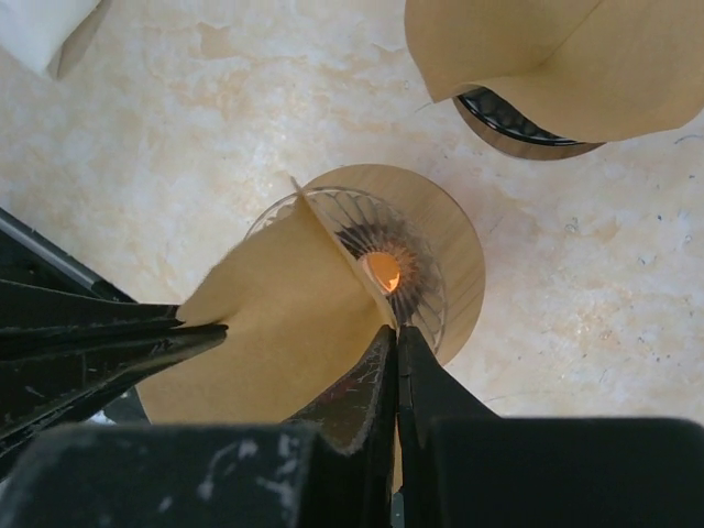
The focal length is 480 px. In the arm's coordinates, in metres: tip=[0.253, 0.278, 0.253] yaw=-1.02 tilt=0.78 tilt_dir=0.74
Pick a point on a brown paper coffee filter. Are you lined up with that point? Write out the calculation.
Brown paper coffee filter: at (609, 68)
Going straight down, the gripper lands at: (438, 289)
Gap right in the image ≈ 0.072 m
Gap up in the image ≈ 0.096 m
Image right, in the arm's axes = (cos(yaw), sin(yaw)) = (cos(-1.02), sin(-1.02)) = (0.523, -0.852)
Image up, in the arm's axes = (-sin(yaw), cos(yaw)) = (0.852, 0.523)
Move = gap right × image right + gap up × image up = 0.072 × (0.523, -0.852) + 0.096 × (0.852, 0.523) = (0.119, -0.011) m
Target = tip + move = (0.253, 0.278) + (0.119, -0.011) = (0.372, 0.267) m
Length of the move = √(0.119² + (-0.011)²) = 0.120 m
Lined up (within 0.02 m)? 0.120 ≥ 0.02, so no
